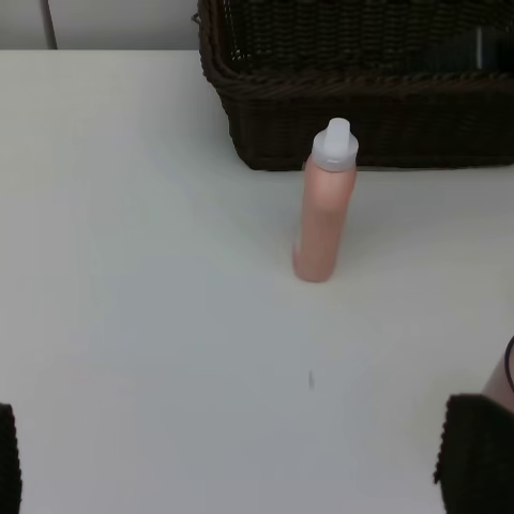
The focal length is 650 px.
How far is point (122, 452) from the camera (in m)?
0.382
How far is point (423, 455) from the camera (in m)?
0.382
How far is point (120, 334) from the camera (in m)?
0.436
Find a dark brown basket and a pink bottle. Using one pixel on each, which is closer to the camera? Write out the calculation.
Dark brown basket: pixel (388, 123), depth ≈ 49.5 cm
Pink bottle: pixel (327, 202), depth ≈ 40.7 cm
Compare the depths: 40.7 < 49.5
Closer: pink bottle
